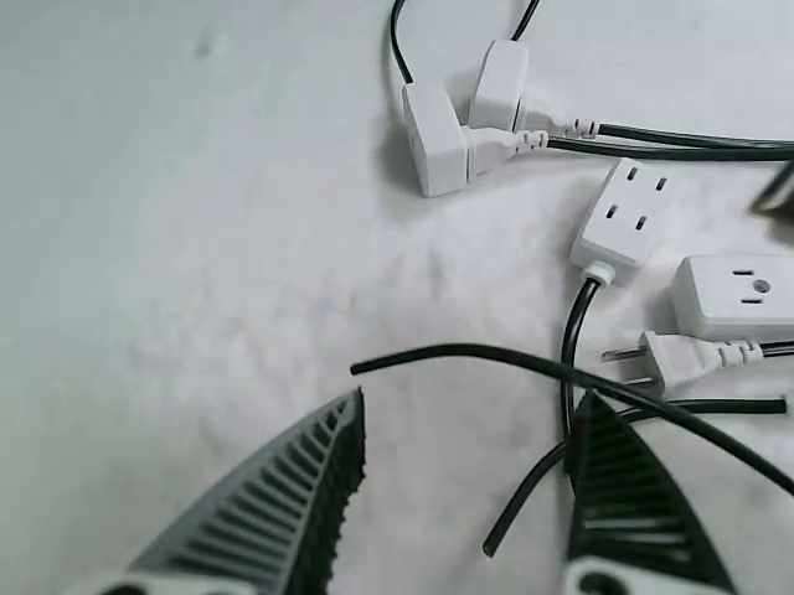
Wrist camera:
Operator: Which half of the picture (left or right) would you mask so that the two-slot outlet block at pixel column 627, row 215 stays visible?
Robot: Left
Operator: If the items were numbered upward starting from the bottom of the picture, which of the two-slot outlet block at pixel column 627, row 215 or the loose plug gets the larger number?
Robot: The two-slot outlet block
